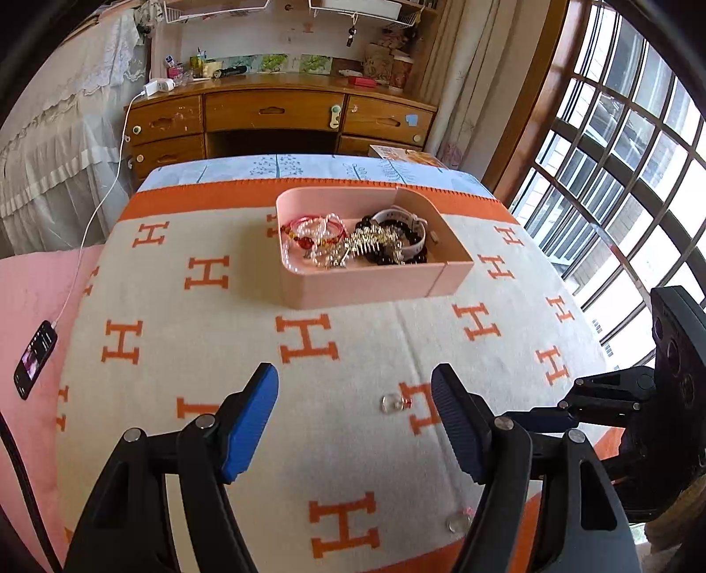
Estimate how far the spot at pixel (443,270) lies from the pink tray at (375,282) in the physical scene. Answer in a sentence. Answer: The pink tray at (375,282) and the spot at pixel (443,270) sit about 2.6 inches from each other.
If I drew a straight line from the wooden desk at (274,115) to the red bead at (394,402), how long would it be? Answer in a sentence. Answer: Between the wooden desk at (274,115) and the red bead at (394,402), the distance is 37.2 inches.
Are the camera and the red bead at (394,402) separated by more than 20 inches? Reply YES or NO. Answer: NO
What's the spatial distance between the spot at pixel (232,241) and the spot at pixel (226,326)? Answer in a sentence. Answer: Measured in 3D, the distance from the spot at pixel (232,241) to the spot at pixel (226,326) is 4.2 inches.
